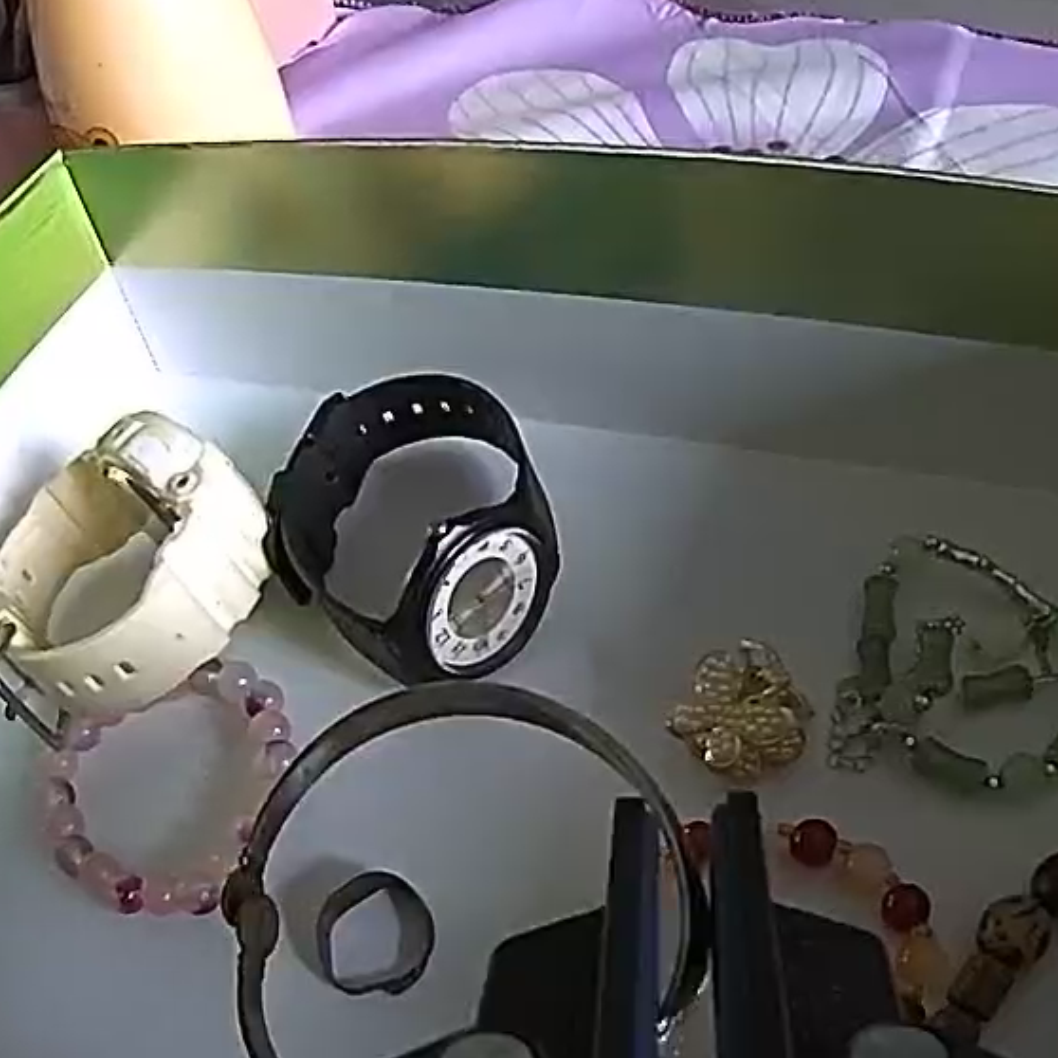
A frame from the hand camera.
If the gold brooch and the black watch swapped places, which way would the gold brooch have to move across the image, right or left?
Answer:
left
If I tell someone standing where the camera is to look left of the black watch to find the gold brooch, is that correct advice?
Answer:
no
